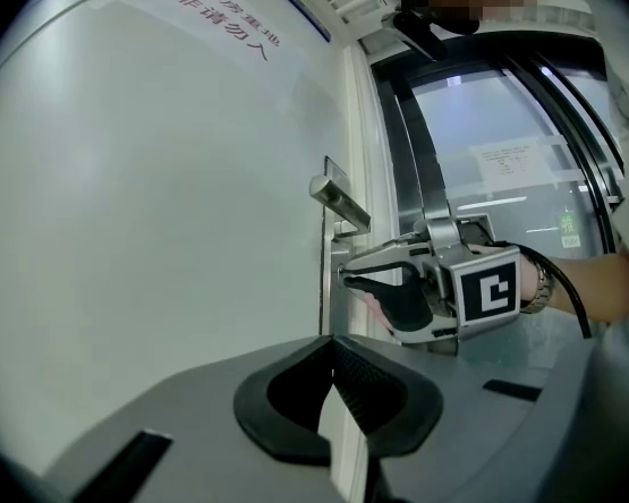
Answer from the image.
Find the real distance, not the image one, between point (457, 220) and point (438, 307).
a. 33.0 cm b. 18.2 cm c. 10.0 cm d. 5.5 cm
c
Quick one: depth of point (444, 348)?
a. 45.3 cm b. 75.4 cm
a
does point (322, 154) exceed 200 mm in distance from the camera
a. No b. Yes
b
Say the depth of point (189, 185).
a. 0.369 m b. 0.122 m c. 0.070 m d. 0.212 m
b
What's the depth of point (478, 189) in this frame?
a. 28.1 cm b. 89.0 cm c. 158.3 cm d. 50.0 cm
d
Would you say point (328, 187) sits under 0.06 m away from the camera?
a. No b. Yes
a
